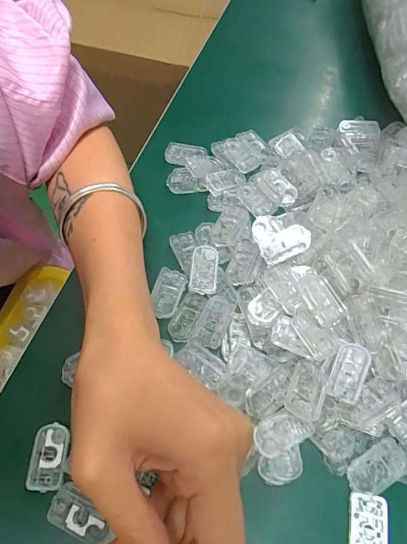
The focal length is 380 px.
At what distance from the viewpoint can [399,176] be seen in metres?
0.31

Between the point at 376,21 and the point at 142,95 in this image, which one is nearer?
the point at 376,21

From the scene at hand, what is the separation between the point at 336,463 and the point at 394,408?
0.05m

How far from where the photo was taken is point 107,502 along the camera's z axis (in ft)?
0.48

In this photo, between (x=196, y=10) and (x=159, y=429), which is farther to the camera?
(x=196, y=10)

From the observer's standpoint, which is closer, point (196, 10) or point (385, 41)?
point (385, 41)

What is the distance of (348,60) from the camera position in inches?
16.40

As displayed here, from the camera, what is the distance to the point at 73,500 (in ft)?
0.73

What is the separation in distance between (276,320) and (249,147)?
0.17m

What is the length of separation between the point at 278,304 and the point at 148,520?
0.15 m

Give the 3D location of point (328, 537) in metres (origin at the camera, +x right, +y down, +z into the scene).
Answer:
(0.073, 0.156, 0.223)

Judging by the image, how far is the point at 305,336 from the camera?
243 mm

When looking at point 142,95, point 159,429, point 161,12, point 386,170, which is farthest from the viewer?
point 161,12

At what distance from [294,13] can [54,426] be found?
50.3cm

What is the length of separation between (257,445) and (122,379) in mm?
109

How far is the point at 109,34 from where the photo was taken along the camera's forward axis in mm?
1231

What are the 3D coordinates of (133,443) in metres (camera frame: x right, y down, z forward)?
(-0.027, 0.067, 0.148)

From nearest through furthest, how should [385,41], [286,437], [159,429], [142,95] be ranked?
[159,429]
[286,437]
[385,41]
[142,95]

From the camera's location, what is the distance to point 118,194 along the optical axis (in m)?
0.26

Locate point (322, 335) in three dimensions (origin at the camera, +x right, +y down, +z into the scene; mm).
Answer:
(76, 40, 243)

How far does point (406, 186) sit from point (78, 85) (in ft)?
0.85

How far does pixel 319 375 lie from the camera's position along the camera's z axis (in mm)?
240

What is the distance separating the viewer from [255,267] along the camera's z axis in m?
0.28
